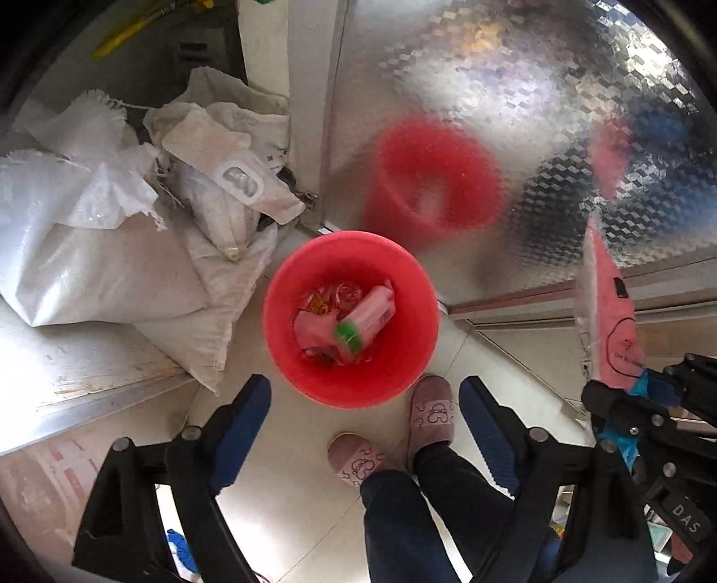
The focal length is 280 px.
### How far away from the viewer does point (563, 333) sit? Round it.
Its depth is about 32 cm.

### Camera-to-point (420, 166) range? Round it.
Close to 23 cm.

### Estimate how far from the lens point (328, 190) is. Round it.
It's roughly 36 cm from the lens.

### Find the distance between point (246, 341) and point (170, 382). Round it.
They're about 23 cm apart.

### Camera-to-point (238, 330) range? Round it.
Roughly 53 cm from the viewpoint.

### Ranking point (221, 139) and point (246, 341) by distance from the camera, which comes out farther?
I'd go with point (246, 341).

